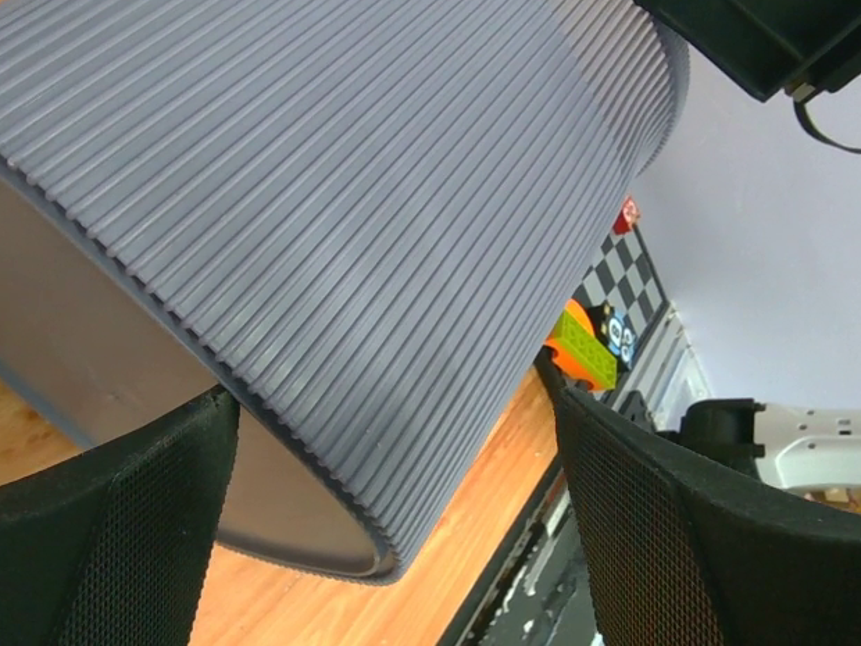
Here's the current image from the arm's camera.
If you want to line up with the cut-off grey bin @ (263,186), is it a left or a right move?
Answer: Left
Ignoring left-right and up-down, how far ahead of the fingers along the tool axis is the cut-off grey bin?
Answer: 38mm
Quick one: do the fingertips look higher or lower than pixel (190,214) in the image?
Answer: Lower
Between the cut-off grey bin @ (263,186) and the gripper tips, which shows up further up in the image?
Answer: The cut-off grey bin @ (263,186)
